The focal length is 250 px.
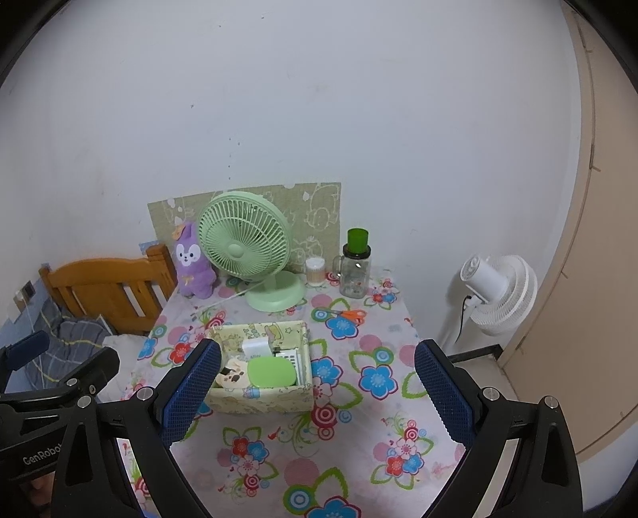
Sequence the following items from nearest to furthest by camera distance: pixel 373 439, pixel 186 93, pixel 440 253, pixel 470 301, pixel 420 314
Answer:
pixel 373 439
pixel 186 93
pixel 470 301
pixel 440 253
pixel 420 314

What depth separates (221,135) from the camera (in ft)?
1.77

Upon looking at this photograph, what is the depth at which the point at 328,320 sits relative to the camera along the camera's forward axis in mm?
609

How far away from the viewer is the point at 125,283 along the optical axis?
0.77 meters

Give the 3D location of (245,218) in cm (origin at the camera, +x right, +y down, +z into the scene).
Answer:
(-13.8, -10.5, 44.9)

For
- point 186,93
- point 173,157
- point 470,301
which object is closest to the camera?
point 186,93

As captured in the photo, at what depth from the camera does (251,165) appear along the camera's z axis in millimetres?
596

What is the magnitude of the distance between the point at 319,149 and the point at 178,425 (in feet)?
2.11

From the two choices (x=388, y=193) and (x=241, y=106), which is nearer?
(x=241, y=106)

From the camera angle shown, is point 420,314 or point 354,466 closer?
point 354,466

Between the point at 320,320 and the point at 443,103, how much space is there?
69.6 cm

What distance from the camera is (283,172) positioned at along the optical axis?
0.61 meters

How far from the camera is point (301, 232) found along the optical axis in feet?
2.36

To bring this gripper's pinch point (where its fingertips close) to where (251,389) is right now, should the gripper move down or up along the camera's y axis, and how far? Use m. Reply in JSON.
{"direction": "down", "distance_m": 0.148}

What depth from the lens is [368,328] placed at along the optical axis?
1.911 ft

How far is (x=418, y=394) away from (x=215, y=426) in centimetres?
40.4

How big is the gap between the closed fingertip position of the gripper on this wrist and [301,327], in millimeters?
355

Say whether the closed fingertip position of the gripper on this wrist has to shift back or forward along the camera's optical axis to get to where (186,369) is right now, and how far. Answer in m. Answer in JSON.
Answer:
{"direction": "back", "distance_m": 0.043}

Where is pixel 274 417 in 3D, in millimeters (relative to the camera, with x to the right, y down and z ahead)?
(-79, 271, 399)

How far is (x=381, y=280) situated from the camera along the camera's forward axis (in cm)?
73.9

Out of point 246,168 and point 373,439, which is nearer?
point 373,439

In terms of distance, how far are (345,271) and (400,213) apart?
258 mm

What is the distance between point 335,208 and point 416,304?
0.52 metres

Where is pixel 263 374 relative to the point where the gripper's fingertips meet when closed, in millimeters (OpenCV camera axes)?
(-100, 151, 291)

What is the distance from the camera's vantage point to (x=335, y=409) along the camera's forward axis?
1.352 feet

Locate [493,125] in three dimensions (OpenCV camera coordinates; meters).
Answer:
(0.552, -0.463, 0.517)

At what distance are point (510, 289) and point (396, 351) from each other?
466 mm
